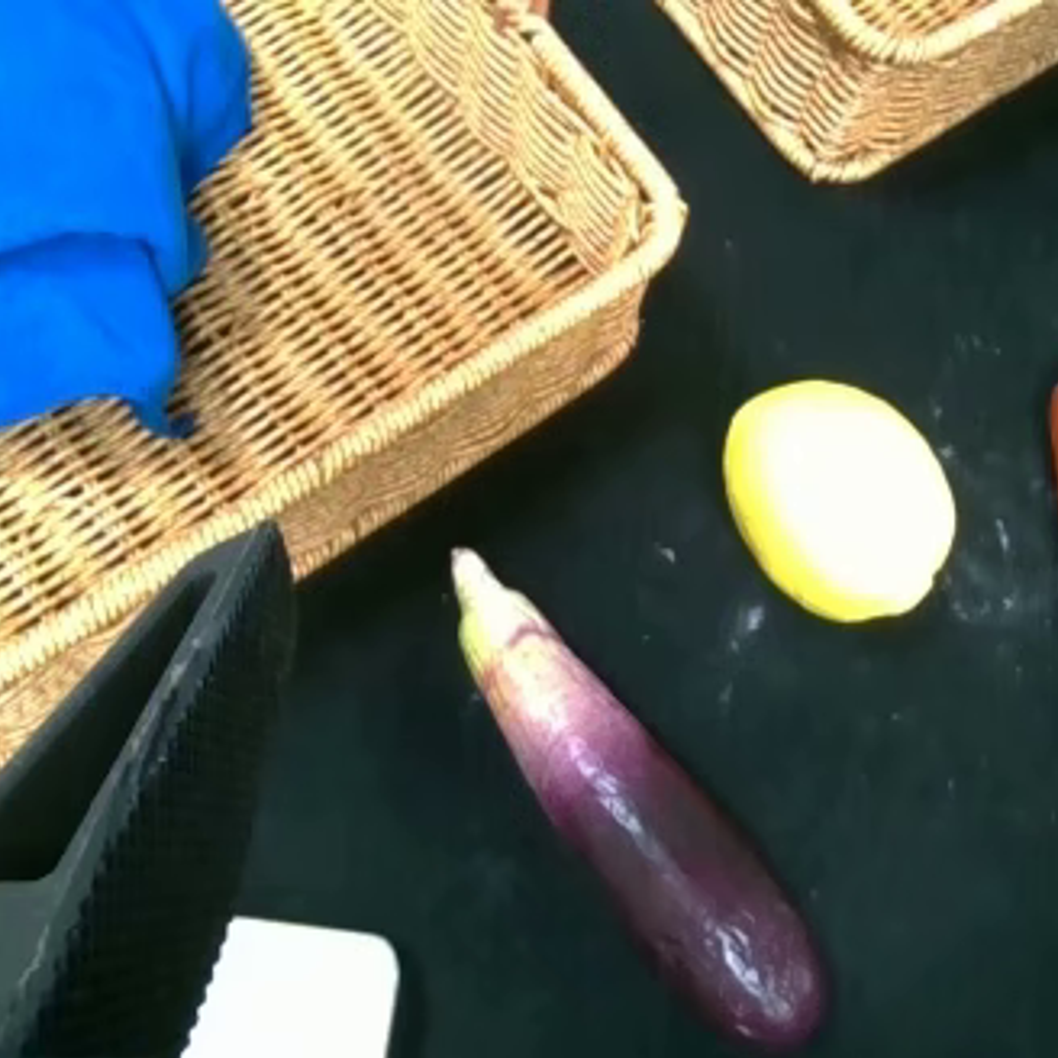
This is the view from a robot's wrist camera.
Width across the eggplant, please. Report lengths in millimeters.
=> approximately 37 millimetres
Roughly how long would you say the eggplant is (millimeters)?
=> approximately 171 millimetres
Work out how far the eggplant is from the camera's viewpoint. Report lengths in millimeters.
=> approximately 284 millimetres
